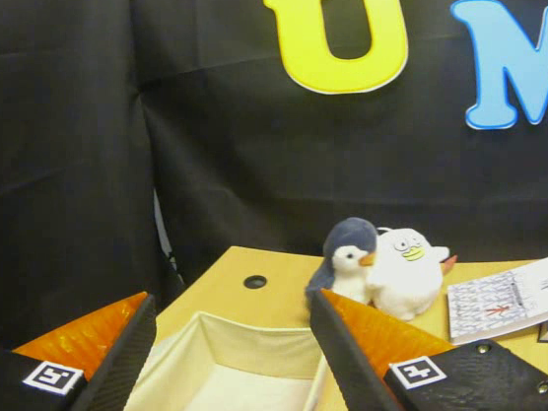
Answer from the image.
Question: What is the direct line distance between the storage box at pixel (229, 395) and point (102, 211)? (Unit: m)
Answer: 0.650 meters.

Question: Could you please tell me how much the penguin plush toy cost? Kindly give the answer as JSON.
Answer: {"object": "penguin plush toy", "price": null, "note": "The price can't be told from the photo."}

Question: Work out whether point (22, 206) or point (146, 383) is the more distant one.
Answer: Point (22, 206).

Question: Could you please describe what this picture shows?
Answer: A gripper with orange and black fingers is held over a light wooden table with an open cream-coloured bin, two plush toys and a printed booklet or paper, in front of a black curtain with colourful letters on it.

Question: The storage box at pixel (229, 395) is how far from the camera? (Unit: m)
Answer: 0.429 meters.

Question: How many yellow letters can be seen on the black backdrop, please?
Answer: Just one.

